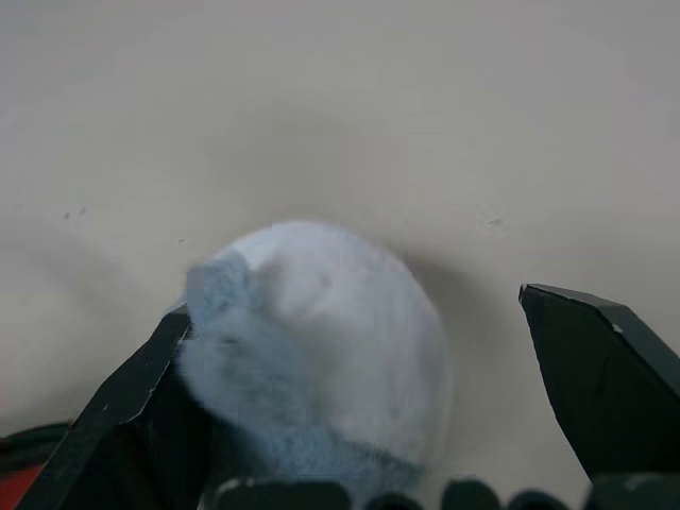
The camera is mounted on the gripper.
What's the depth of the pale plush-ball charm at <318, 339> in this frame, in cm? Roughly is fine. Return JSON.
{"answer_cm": 7}
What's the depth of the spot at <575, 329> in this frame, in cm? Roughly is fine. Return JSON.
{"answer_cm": 8}
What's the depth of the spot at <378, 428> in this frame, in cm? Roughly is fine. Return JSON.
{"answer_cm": 7}
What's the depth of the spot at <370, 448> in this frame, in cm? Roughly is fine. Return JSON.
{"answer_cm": 6}
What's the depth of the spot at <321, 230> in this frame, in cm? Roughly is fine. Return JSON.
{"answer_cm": 9}
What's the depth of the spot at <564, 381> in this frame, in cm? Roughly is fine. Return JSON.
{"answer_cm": 8}
